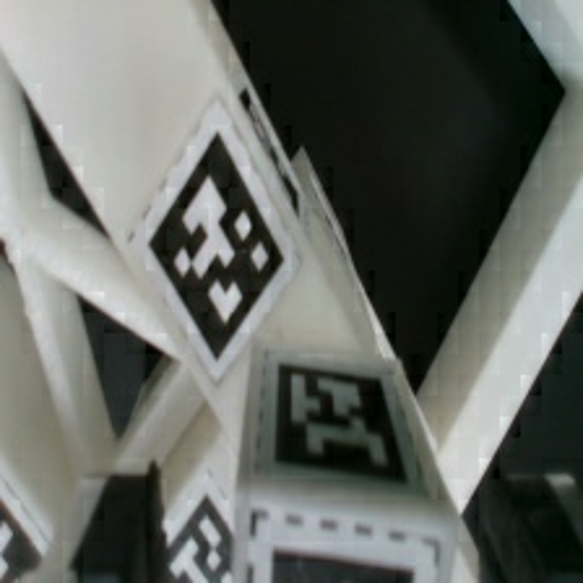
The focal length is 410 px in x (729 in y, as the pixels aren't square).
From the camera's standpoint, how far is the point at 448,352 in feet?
0.60

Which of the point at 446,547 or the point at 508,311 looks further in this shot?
the point at 508,311

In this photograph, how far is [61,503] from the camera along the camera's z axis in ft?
0.33

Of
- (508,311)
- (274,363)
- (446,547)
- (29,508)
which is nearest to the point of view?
(446,547)

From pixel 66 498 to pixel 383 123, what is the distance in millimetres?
134

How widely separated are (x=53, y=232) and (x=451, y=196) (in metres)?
0.15

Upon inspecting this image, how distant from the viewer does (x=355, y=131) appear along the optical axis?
0.563ft

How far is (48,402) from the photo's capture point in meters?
0.11

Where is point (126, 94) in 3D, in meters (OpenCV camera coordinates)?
(-0.033, -0.021, 0.080)

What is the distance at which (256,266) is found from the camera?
0.09 meters

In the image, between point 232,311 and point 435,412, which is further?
point 435,412

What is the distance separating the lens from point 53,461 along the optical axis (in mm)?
103

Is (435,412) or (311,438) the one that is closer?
(311,438)

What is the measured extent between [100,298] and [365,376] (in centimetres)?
6.4

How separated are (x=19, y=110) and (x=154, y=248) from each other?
3.6cm

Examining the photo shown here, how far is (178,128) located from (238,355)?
30mm

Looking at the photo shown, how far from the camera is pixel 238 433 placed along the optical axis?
0.310ft

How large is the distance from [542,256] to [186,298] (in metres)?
0.14

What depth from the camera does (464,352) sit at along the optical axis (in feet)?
0.58

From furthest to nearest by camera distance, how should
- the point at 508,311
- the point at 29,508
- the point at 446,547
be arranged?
the point at 508,311 → the point at 29,508 → the point at 446,547

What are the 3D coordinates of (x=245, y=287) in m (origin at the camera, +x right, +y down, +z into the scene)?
(-0.011, 0.000, 0.088)

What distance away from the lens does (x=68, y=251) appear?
0.10m

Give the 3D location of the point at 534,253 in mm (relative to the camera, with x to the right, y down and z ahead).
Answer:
(93, -7, 161)
